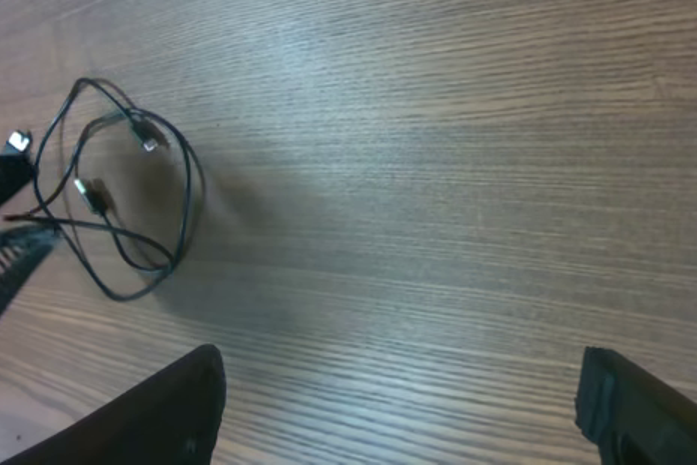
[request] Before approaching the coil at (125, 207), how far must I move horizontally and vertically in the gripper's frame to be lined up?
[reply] 216 millimeters left / 90 millimeters down.
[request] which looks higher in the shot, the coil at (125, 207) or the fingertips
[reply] The coil at (125, 207).
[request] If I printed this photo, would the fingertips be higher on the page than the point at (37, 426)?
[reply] Yes.
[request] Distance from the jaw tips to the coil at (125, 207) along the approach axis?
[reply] 253 millimeters.
